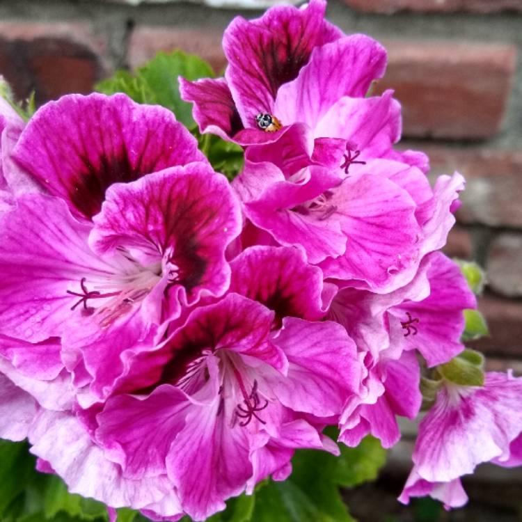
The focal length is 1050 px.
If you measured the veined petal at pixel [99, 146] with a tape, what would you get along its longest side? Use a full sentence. Based on the photo, the length of the veined petal at pixel [99, 146] is estimated at 3.9 cm.
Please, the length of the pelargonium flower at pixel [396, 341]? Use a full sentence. Lengthwise, the pelargonium flower at pixel [396, 341] comes in at around 5.2 cm.
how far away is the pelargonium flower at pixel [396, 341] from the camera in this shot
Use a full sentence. Looking through the camera, the pelargonium flower at pixel [396, 341] is about 24.7 cm away.
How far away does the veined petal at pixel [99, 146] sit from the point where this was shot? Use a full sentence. As far as I can tell, the veined petal at pixel [99, 146] is 23.2 cm from the camera.
